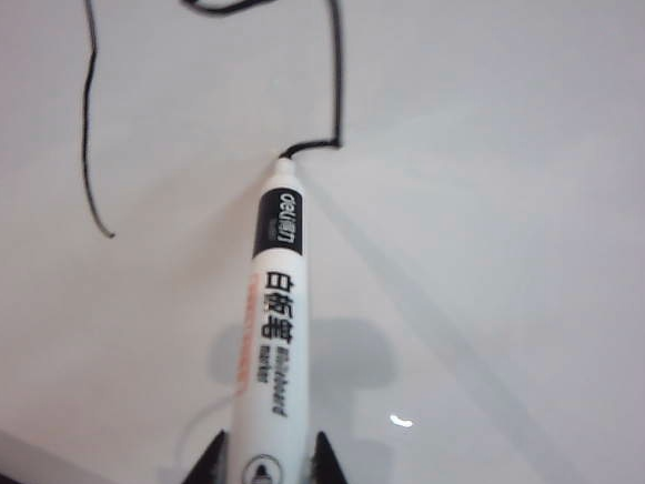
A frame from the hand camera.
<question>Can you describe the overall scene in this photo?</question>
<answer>A white marker with a black band and Chinese and English lettering points up from the bottom edge toward a glossy white surface. Its tip meets the end of a black line, and another thin black line runs down the left side. Soft shadows and a small bright glare spot show on the surface.</answer>
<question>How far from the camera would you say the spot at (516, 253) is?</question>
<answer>6.4 inches.</answer>
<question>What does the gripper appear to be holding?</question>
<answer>A white whiteboard marker</answer>
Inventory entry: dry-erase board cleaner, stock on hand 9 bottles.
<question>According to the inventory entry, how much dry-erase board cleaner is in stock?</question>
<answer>There are 9 bottles in stock.</answer>
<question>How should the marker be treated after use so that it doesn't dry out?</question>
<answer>Put its cap back on firmly so the tip stays moist.</answer>
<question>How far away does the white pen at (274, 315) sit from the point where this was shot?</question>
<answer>4.5 inches.</answer>
